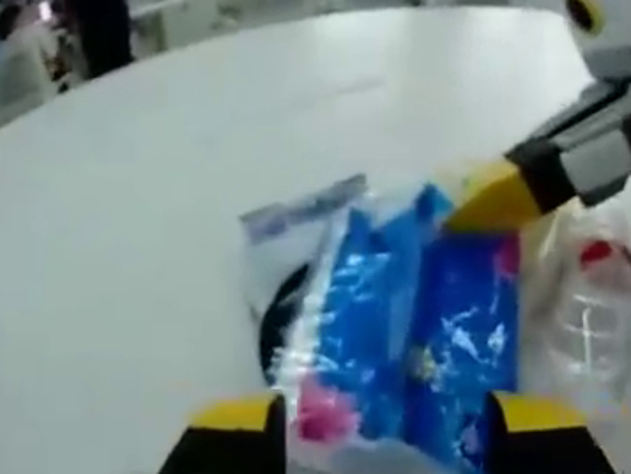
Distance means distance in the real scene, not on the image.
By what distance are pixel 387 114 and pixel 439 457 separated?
0.392 metres

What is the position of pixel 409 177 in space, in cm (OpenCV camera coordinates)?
(8.3, -5.4, 32.6)

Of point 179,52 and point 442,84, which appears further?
point 179,52

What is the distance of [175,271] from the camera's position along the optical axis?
0.266 m

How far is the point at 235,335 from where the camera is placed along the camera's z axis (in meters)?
0.222

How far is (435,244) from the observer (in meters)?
0.171

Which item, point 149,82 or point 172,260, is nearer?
point 172,260

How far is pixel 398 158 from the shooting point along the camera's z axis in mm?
351

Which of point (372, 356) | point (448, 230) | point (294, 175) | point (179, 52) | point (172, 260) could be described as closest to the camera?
point (372, 356)

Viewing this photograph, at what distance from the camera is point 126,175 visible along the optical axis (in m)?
0.382

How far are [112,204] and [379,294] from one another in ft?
1.014

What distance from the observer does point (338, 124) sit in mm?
415

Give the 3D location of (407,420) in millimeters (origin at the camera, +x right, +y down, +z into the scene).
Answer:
(32, 67, 123)

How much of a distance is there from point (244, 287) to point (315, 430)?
0.130 meters

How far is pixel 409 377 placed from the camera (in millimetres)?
134

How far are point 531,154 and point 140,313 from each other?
25.7cm

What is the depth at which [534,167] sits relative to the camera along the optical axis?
0.143 meters

